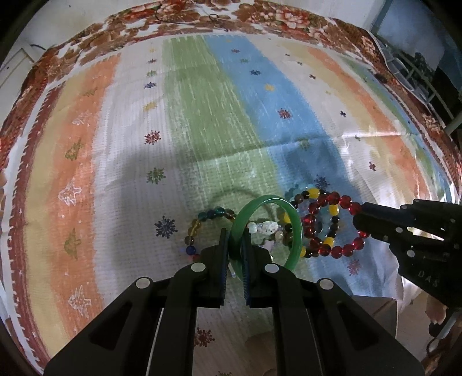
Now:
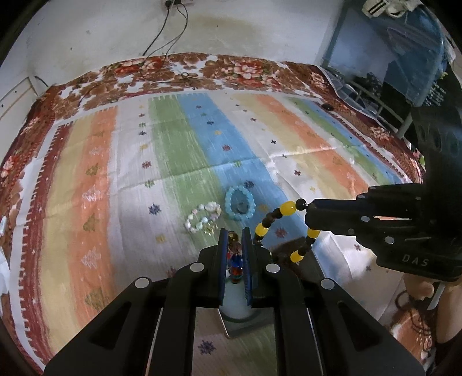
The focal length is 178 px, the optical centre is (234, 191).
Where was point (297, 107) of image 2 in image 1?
[354, 71]
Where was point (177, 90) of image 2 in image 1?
[203, 31]
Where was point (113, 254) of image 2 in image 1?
[108, 302]
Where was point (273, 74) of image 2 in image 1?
[321, 29]
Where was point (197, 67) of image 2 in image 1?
[230, 9]
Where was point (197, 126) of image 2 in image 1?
[235, 76]
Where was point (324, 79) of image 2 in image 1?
[374, 46]
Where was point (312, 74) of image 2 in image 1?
[363, 37]
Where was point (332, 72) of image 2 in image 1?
[381, 40]
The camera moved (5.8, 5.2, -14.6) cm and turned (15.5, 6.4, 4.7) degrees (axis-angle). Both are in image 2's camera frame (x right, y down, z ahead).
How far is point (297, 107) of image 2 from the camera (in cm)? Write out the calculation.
In image 1: (354, 71)
Lens distortion: too large to triangulate
Estimated depth: about 70.9 cm
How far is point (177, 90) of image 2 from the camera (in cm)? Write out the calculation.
In image 1: (203, 31)
Lens distortion: too large to triangulate
Estimated depth: about 59.7 cm
